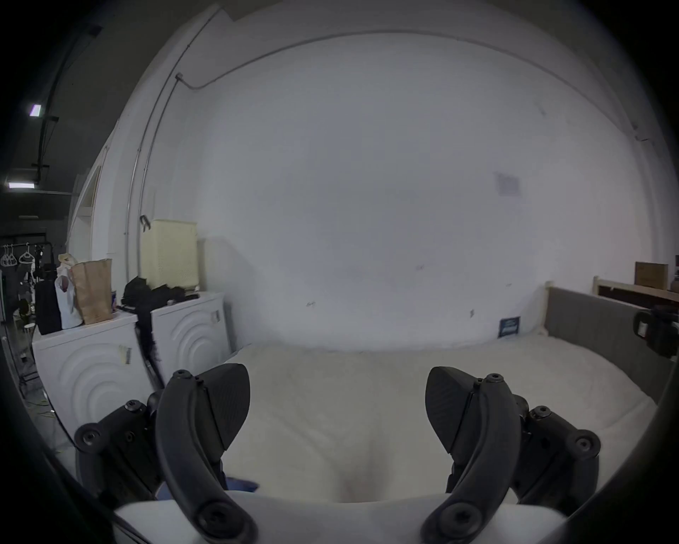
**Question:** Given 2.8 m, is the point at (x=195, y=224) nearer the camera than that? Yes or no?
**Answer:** Yes.

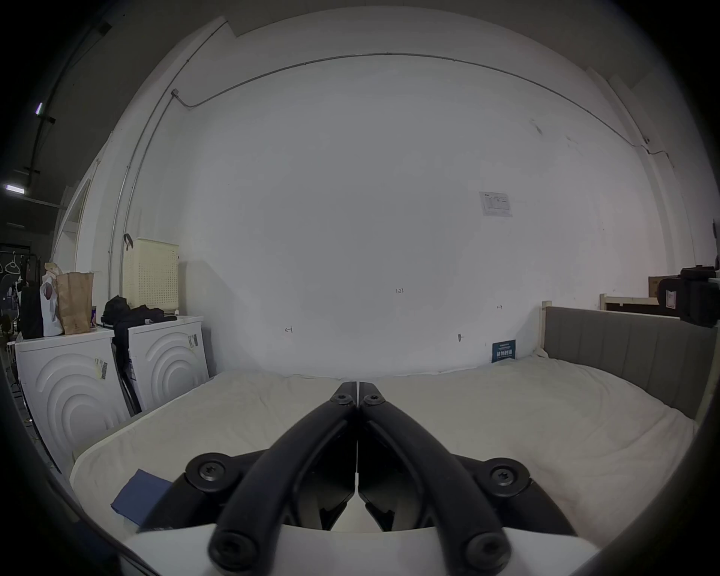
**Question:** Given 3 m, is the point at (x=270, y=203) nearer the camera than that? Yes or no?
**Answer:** Yes.

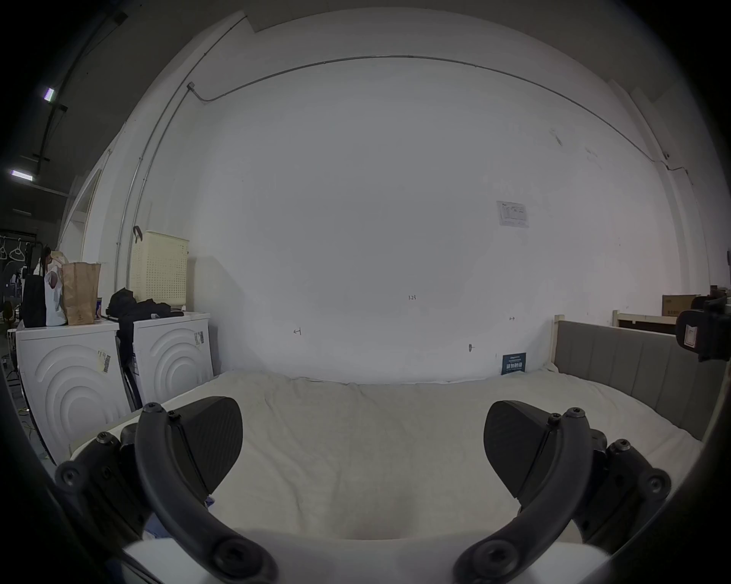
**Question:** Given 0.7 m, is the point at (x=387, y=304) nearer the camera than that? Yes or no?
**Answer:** No.

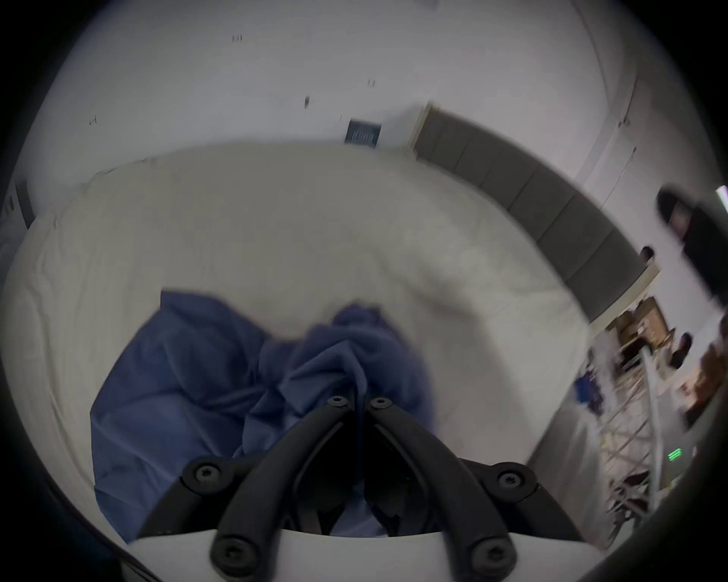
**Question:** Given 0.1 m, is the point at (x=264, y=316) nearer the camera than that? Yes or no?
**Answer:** No.

